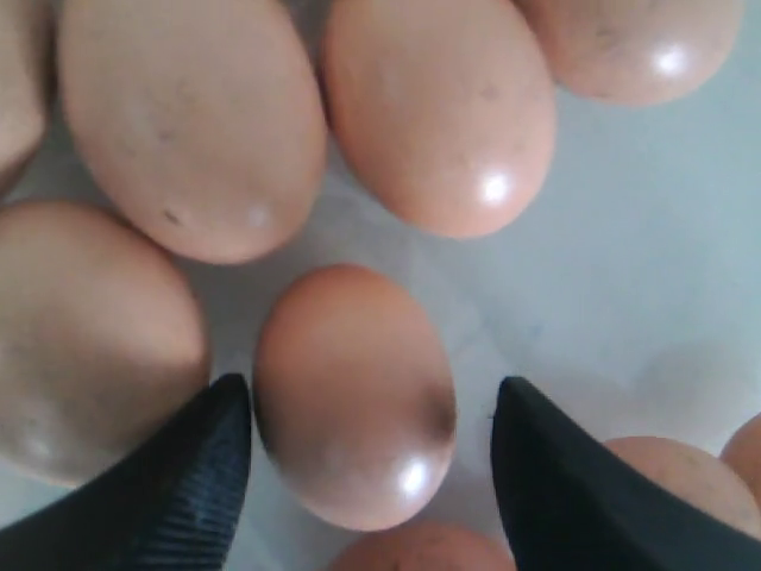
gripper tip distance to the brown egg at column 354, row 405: 0.7 in
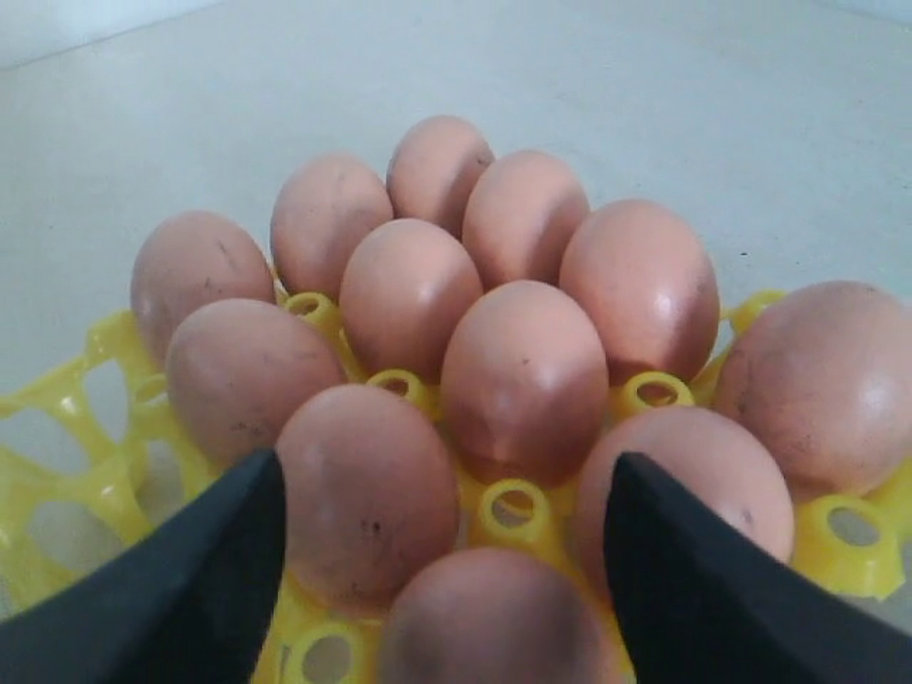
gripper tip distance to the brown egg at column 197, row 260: 4.9 in
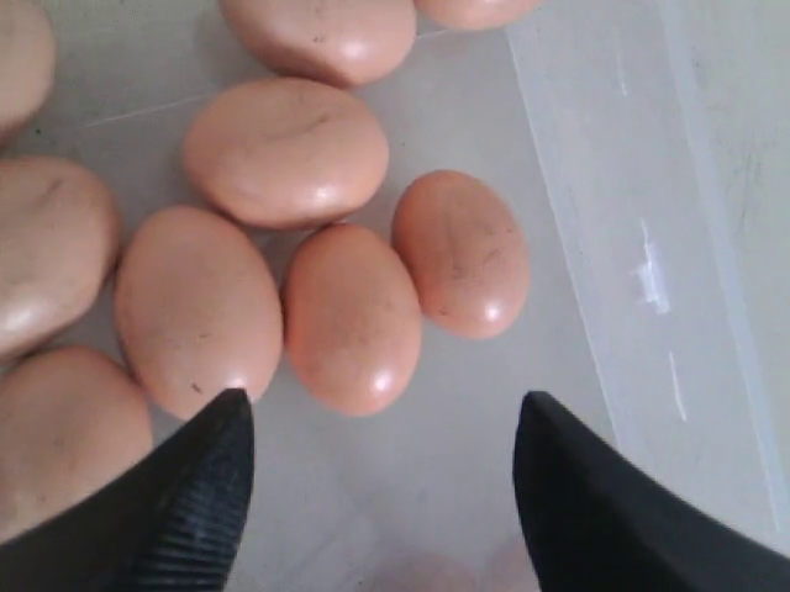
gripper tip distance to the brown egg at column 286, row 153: 3.3 in
